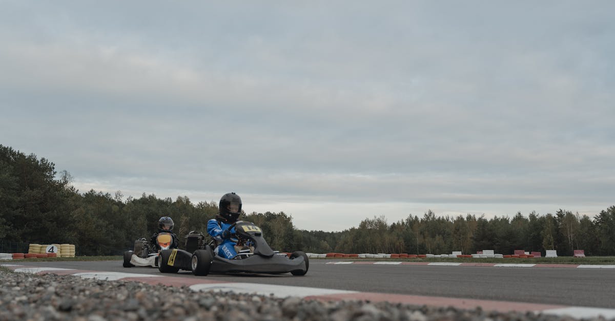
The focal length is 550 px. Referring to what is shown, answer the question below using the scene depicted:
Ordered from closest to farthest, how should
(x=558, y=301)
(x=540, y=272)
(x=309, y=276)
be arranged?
(x=558, y=301), (x=309, y=276), (x=540, y=272)

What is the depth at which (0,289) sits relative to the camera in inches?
295

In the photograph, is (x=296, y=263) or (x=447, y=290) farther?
(x=296, y=263)

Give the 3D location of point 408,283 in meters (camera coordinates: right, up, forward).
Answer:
(1.54, -1.88, 8.44)

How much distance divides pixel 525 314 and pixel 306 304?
173cm

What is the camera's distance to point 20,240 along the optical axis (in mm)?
56062

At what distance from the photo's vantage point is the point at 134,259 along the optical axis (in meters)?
17.3

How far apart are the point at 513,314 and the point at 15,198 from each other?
60.1 meters

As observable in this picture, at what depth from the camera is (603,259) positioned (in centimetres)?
2738

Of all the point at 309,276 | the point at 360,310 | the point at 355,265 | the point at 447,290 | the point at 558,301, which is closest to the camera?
the point at 360,310

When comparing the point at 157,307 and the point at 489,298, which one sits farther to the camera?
the point at 489,298

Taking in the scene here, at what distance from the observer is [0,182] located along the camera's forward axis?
179ft

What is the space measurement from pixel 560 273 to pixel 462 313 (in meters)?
9.79

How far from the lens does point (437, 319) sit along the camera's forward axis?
3.62m

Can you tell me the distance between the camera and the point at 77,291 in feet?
21.2

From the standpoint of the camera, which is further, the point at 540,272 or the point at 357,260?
the point at 357,260

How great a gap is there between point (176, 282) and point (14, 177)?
56841mm

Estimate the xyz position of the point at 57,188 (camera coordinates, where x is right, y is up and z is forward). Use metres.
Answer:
(-27.87, -3.08, 61.56)

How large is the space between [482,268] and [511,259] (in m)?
7.36

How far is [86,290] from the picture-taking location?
669cm

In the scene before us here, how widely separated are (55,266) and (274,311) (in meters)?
14.6

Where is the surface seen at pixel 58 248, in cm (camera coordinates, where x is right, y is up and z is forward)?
(-1751, -615, 3884)

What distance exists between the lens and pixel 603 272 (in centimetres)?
1345
